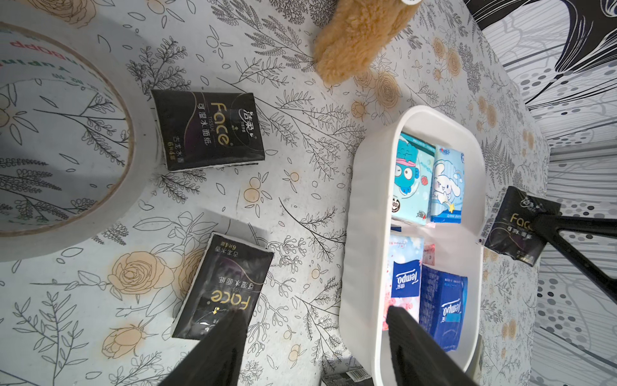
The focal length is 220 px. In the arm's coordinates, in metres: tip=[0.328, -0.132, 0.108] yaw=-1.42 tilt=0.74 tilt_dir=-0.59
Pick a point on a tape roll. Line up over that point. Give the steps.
Tape roll: at (67, 133)
Where the gripper would land: (258, 272)
Gap right in the image ≈ -0.108 m
Gap up in the image ≈ 0.085 m
Image right, in the arm's axes = (cos(yaw), sin(yaw)) = (cos(-1.42), sin(-1.42)) = (0.150, -0.989)
Image up, in the arm's axes = (-sin(yaw), cos(yaw)) = (0.989, 0.150)
Move = gap right × image right + gap up × image up = -0.108 × (0.150, -0.989) + 0.085 × (0.989, 0.150) = (0.068, 0.120) m
Target = tip + move = (0.328, -0.132) + (0.068, 0.120) = (0.396, -0.012) m
Distance to move = √(0.068² + 0.120²) = 0.138 m
Lined up to begin with (within 0.02 m)? 0.138 ≥ 0.02, so no
